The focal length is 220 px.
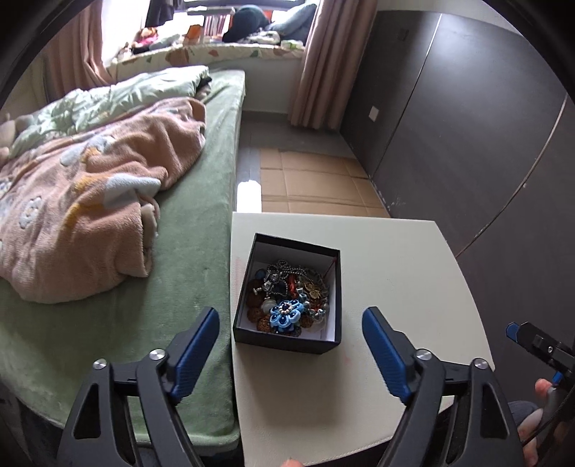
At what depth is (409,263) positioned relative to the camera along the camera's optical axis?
13.63 inches

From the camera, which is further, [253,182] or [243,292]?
[253,182]

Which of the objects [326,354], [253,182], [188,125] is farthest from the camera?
[253,182]

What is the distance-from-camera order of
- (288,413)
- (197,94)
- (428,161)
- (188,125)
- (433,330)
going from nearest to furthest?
(288,413) → (433,330) → (188,125) → (197,94) → (428,161)

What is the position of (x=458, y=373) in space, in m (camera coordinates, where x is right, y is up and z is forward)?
(0.062, -0.045, 0.053)

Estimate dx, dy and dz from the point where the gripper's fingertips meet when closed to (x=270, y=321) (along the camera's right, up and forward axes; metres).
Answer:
(-0.020, -0.043, 0.100)

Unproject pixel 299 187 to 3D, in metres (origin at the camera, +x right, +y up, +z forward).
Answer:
(0.052, 0.319, 1.111)

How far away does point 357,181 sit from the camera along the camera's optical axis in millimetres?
1245

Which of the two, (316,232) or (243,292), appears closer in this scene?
(243,292)

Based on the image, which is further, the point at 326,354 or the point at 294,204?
the point at 294,204

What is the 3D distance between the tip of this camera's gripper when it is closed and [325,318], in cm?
13.4

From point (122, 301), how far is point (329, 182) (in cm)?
114.9

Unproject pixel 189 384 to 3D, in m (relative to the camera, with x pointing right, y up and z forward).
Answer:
(-0.038, -0.052, 0.068)

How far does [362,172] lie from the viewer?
131.9 centimetres

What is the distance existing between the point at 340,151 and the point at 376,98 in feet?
1.582

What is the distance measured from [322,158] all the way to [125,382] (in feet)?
4.782

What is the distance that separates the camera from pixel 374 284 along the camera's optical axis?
310 millimetres

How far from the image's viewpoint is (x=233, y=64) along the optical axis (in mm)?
1102

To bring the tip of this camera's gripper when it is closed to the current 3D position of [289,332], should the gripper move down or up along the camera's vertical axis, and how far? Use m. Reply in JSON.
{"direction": "down", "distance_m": 0.052}

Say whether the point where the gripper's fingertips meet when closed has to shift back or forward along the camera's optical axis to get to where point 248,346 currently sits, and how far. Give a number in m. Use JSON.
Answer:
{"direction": "forward", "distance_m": 0.099}

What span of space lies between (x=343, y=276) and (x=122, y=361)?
1.048 ft

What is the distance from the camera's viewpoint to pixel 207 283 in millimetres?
269

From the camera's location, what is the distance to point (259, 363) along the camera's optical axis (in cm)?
22.0

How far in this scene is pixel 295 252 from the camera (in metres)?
0.268

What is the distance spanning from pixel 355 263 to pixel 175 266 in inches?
10.25

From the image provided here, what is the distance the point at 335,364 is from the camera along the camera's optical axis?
0.234 meters

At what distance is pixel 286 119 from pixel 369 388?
1.788 meters
